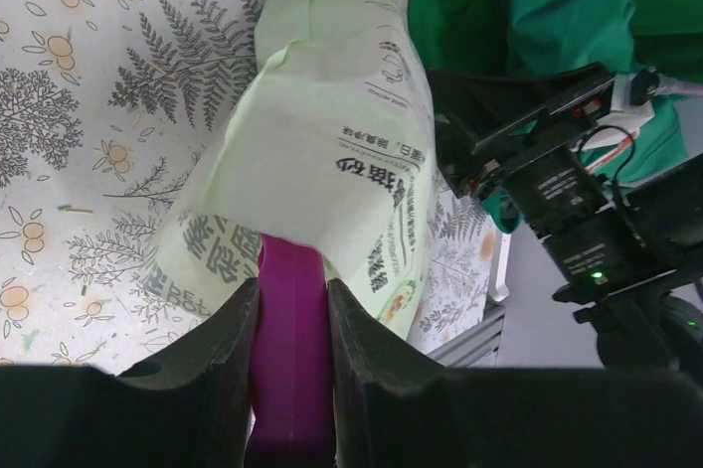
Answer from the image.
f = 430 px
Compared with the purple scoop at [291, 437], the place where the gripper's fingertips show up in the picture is higher.
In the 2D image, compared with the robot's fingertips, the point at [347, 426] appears lower.
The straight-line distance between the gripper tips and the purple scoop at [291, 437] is 2.4 inches.
